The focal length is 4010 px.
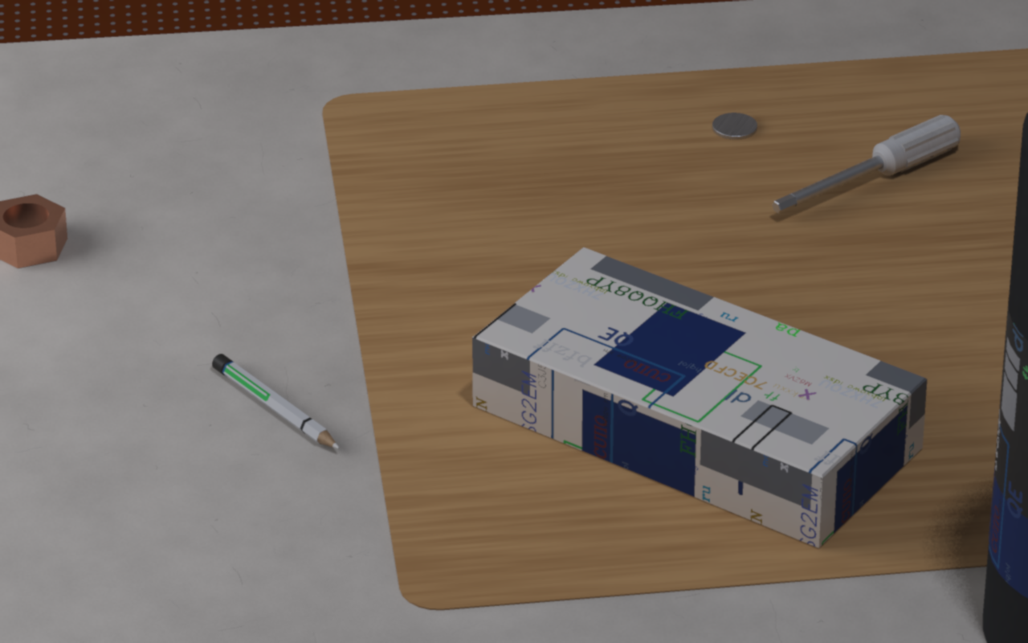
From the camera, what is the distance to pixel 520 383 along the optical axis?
5.589 ft

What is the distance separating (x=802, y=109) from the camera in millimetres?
1928

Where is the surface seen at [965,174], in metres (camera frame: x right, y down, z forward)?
(0.212, -0.069, 1.880)

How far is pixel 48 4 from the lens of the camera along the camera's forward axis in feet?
10.98

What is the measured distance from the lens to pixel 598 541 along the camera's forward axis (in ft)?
5.42

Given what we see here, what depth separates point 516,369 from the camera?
170.1 centimetres

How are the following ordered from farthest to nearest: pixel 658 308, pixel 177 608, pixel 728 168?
pixel 728 168, pixel 658 308, pixel 177 608

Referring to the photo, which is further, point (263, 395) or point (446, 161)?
point (446, 161)

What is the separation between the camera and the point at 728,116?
1.92 meters

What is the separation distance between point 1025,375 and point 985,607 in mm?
129

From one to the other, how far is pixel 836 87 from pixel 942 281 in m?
0.17

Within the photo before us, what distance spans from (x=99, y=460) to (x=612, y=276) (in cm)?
23.7

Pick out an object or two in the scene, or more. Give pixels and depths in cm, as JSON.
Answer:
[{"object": "screwdriver", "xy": [887, 158], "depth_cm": 186.9}, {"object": "coin", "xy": [735, 125], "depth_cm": 191.2}]

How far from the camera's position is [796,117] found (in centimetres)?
192.2

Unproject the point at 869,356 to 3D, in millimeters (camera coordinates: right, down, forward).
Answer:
(156, 15, 1759)

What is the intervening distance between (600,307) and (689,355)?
5.2 cm

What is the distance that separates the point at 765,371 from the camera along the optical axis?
1.68 m

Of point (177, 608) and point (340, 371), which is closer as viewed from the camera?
point (177, 608)
